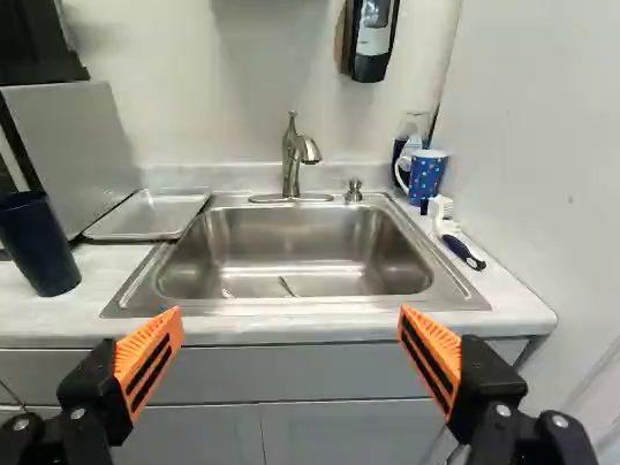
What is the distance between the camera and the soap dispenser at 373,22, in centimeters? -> 64.5 centimeters
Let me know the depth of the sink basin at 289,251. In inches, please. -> 34.6 inches
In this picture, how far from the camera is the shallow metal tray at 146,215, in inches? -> 29.9 inches
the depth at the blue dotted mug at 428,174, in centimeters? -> 73.8 centimeters
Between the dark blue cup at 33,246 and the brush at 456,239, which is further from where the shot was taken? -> The brush
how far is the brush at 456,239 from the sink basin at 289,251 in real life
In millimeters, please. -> 462 millimeters
